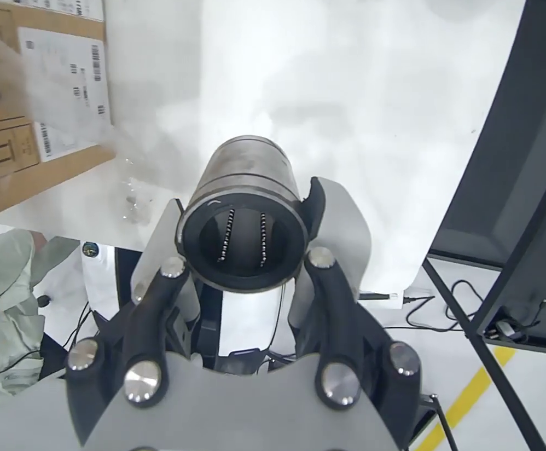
**Can you tell me which is farther away, the spot at (81,35) or the spot at (57,297)?**
the spot at (57,297)

**Can you tell me which is farther away, the spot at (210,430) or the spot at (213,75)?**
the spot at (213,75)

**Can you tell me which is farther away, the spot at (89,283) or the spot at (0,85)?**
the spot at (89,283)

**Depth estimate for the spot at (132,172), please.**
roughly 301 mm

